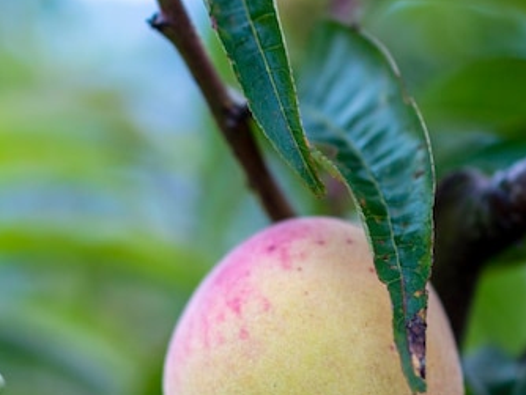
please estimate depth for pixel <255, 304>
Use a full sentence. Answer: Along the camera's viewing axis, pixel <255, 304> is 0.277 m out.
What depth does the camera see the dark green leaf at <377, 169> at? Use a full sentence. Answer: The dark green leaf at <377, 169> has a depth from the camera of 0.280 m.
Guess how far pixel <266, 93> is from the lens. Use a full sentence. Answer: Measured from the camera, pixel <266, 93> is 0.255 m away.
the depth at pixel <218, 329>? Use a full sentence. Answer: Pixel <218, 329> appears at a camera distance of 0.279 m.
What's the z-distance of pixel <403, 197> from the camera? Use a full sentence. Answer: Relative to the camera, pixel <403, 197> sits at a depth of 0.267 m.
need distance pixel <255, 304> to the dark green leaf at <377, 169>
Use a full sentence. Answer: The dark green leaf at <377, 169> lies at a distance from pixel <255, 304> of about 0.031 m.
